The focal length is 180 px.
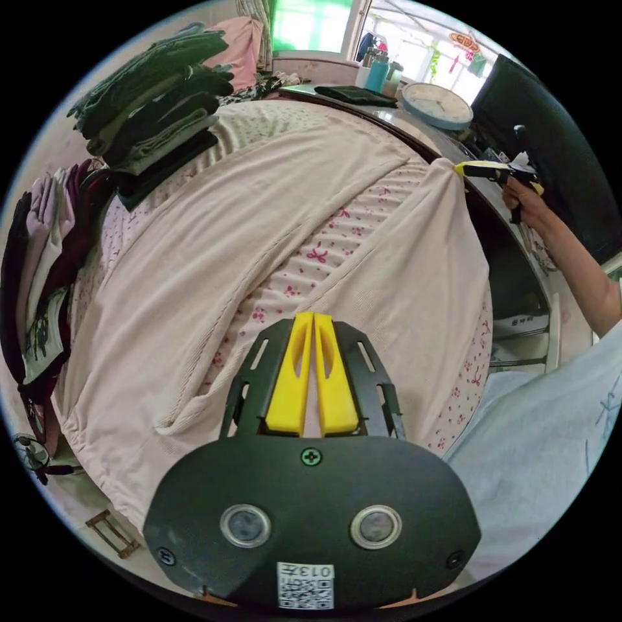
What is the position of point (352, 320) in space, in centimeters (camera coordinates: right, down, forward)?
(3.8, 0.4, 17.9)

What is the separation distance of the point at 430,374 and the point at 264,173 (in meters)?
0.345

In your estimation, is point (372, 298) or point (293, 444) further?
point (372, 298)

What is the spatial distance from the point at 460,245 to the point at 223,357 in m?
0.355

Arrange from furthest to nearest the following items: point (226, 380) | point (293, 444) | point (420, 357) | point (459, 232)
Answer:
point (459, 232) > point (420, 357) > point (226, 380) > point (293, 444)

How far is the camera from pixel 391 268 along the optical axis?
196 mm

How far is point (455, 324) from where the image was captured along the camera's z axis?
0.190 meters

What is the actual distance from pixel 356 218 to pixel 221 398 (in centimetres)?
25.0

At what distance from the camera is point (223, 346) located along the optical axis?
165 mm

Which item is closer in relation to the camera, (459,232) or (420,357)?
(420,357)

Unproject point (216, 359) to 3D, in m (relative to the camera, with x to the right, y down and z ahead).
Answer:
(-0.096, 0.043, 0.161)

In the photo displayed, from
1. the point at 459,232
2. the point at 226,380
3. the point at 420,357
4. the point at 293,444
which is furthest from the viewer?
the point at 459,232

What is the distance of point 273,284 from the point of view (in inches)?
7.17

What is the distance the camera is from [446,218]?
0.225 metres

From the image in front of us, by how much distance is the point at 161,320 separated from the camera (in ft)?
0.527

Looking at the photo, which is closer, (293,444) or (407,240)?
(293,444)

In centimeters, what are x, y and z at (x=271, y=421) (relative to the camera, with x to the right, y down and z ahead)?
(-1.6, 4.0, 6.1)

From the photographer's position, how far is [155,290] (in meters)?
0.168

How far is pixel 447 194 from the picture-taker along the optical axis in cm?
24.0

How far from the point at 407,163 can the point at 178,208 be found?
41.6 cm

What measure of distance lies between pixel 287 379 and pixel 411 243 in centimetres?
22.5

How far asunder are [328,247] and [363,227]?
57 millimetres

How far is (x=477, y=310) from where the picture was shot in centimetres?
20.1
